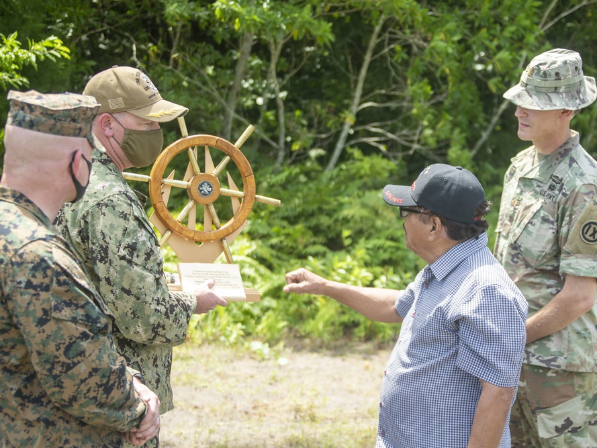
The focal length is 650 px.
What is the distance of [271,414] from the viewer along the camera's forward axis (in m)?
4.91

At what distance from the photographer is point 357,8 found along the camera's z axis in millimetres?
7553

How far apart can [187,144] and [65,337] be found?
1.56 m

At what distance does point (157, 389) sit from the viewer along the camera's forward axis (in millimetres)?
2400

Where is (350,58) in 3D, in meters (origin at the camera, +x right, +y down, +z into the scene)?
(0.68, -2.20, 8.61)

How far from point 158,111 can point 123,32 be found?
603cm

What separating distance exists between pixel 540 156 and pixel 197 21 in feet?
19.7

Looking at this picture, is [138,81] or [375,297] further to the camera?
[375,297]

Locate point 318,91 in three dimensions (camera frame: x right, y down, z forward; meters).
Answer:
(0.28, -1.85, 9.05)

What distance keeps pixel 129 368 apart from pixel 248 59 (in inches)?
254

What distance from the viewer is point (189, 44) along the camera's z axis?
822 centimetres

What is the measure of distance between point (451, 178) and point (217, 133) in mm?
6010

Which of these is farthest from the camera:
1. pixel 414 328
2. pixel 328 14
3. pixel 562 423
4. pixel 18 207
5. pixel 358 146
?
pixel 358 146

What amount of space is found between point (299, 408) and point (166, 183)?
8.66 ft

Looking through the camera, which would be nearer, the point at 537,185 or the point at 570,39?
the point at 537,185

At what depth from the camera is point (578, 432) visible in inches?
111

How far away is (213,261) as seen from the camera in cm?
315

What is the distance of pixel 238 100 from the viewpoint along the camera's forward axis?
8330 millimetres

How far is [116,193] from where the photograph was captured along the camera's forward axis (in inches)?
86.2

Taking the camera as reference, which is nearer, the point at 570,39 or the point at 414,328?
the point at 414,328

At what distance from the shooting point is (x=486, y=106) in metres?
9.49

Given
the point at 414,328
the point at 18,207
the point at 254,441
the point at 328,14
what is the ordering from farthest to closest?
the point at 328,14 > the point at 254,441 > the point at 414,328 > the point at 18,207

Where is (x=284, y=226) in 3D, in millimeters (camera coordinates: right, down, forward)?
(-163, 23, 7507)
